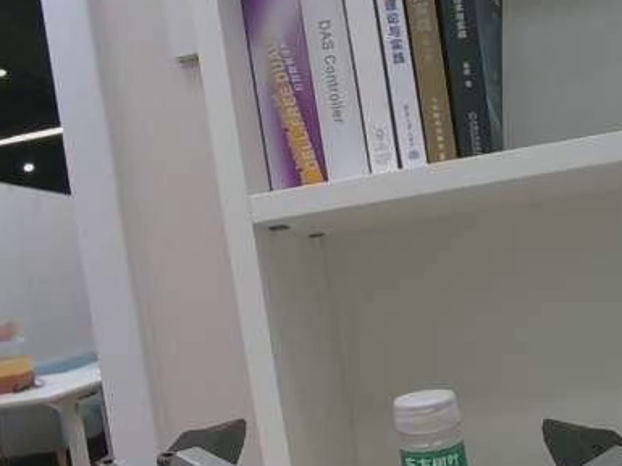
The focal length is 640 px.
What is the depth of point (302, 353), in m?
0.492
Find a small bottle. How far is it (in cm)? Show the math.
Location: (427, 415)
Opposite edges: (401, 444), (460, 435)
Size in pixels = sqrt((460 - 401)**2 + (444 - 435)**2) = 60 px
Physical size ~ 3.7 cm
Distance from the camera = focal length * physical size / size in pixels = 640 * 3.7 / 60 = 39.5 cm
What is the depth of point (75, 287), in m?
4.996
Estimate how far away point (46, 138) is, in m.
5.776
